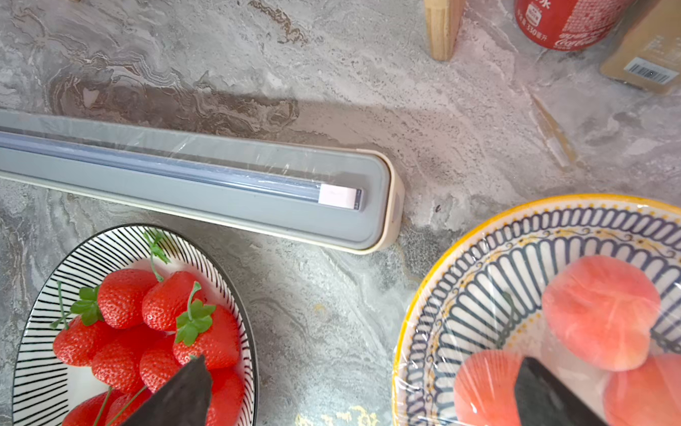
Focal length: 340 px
- Camera-wise, point [229, 305] or point [137, 216], which is closer?
- Point [229, 305].
- What's the distance to point [590, 158] from the camera position? In cm, please. No need to be exact. Don't use digits.
- Twenty centimetres.
- I'm trying to tell which is farther from the camera, point [364, 238] or point [414, 157].
- Point [414, 157].
